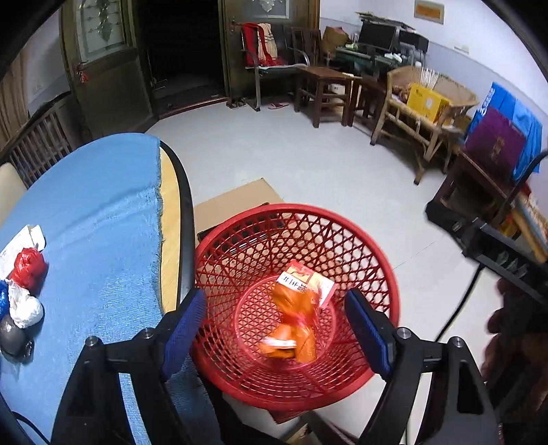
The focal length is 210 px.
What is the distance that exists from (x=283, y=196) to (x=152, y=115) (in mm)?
1942

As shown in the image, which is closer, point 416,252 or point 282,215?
point 282,215

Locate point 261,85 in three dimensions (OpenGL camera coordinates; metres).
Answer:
(-0.135, 1.747, -2.012)

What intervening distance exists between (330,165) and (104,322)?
1.353m

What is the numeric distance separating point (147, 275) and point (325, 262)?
0.795 ft

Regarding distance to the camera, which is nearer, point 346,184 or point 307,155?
point 346,184

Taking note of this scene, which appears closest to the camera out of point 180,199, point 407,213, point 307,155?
point 180,199

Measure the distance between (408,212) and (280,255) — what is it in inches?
41.73

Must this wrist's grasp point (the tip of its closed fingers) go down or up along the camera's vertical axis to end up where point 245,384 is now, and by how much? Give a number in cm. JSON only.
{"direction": "down", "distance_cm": 11.0}

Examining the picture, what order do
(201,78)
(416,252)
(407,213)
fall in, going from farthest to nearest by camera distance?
(201,78) → (407,213) → (416,252)

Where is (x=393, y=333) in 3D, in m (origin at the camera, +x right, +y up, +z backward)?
(0.050, -0.041, -0.070)

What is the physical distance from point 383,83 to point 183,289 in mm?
2178

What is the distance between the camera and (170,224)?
196 millimetres

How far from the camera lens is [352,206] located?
105.4cm

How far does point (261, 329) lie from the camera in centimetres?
30.1

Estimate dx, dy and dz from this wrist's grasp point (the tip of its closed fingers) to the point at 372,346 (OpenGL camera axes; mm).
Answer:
(42, -12, 58)

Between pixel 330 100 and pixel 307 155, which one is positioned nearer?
pixel 307 155

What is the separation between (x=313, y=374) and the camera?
22.0 centimetres

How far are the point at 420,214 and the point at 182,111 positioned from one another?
2566 mm

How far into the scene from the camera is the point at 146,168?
260 mm

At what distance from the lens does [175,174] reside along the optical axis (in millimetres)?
248

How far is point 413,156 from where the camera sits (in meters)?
1.411

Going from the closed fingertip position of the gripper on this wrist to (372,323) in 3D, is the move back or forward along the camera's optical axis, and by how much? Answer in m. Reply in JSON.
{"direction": "back", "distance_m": 0.051}

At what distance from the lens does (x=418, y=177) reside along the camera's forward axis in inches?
45.52

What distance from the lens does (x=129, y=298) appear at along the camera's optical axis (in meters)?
0.147

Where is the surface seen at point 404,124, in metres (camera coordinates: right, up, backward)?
(0.901, 0.758, -1.095)

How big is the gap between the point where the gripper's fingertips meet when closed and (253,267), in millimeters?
199
